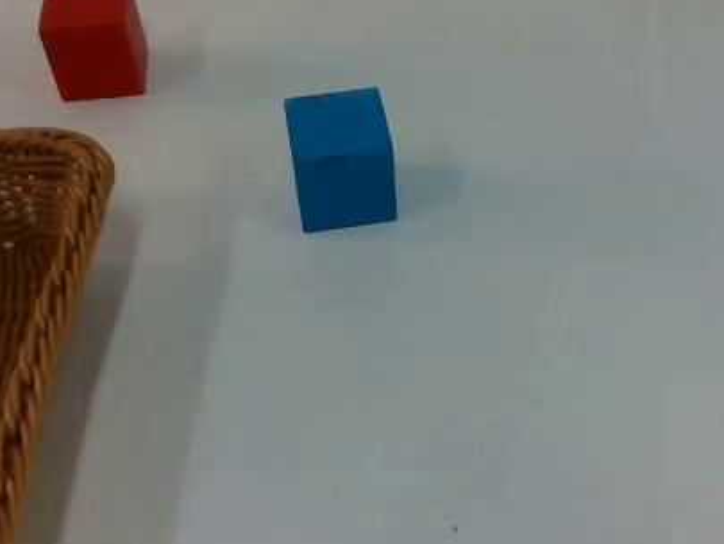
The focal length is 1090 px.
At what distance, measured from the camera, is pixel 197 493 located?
46.2 cm

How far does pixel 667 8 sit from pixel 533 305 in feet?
0.89

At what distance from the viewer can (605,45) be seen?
0.67m

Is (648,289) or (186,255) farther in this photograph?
(186,255)

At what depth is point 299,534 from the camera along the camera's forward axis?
444mm

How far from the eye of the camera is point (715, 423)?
0.47m

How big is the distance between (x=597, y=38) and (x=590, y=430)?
11.83 inches

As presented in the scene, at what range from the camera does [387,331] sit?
51.9 cm

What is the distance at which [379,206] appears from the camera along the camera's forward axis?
0.56 metres

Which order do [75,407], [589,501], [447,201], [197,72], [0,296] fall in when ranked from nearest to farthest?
1. [589,501]
2. [75,407]
3. [0,296]
4. [447,201]
5. [197,72]

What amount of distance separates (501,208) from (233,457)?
0.660 feet

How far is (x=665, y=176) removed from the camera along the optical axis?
585 millimetres

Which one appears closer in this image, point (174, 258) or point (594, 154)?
point (174, 258)

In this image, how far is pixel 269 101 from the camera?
65.3 cm

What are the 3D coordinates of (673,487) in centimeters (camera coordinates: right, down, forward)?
(13.0, 9.0, 44.7)

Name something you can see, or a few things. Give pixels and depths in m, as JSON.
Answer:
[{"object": "blue cube", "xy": [340, 158], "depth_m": 0.532}, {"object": "red cube", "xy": [90, 36], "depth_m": 0.633}]

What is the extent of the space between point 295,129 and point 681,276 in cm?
20.3

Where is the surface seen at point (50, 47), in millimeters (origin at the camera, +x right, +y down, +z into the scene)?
(-173, -125, 636)
